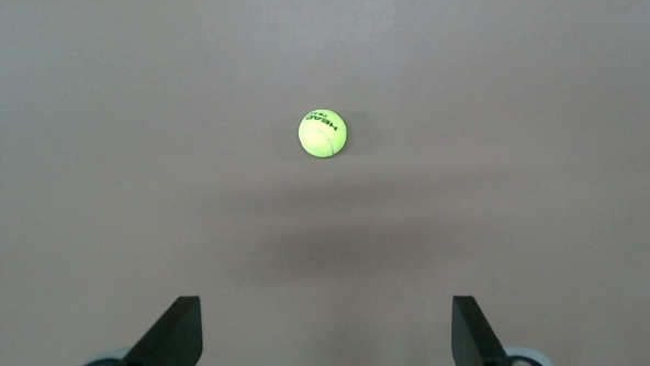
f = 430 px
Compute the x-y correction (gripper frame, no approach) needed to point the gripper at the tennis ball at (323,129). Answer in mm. Left: 32 millimeters and up: 44 millimeters.
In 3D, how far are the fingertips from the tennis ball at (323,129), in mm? 416 millimeters.
